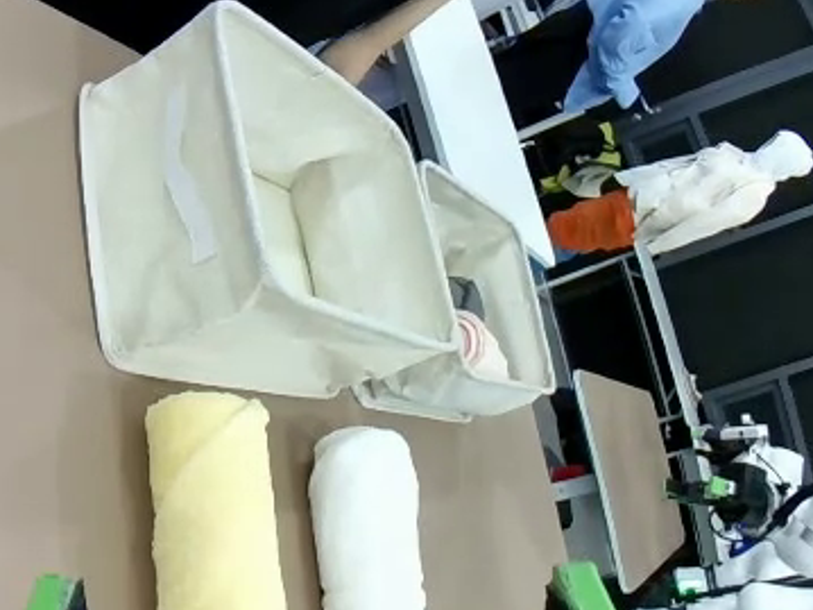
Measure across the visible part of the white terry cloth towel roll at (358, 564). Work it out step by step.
Physical size ≈ 7.7 cm
Opposite edges: (321, 569), (420, 557)
Apparent size = √((420 − 321)² + (569 − 557)²) = 100 px
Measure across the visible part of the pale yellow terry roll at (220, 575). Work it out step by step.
Physical size ≈ 7.2 cm
Opposite edges: (156, 578), (278, 574)
Apparent size = √((278 − 156)² + (578 − 574)²) = 122 px
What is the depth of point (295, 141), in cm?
69.3
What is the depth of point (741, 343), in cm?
380.7
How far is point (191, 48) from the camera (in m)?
0.528
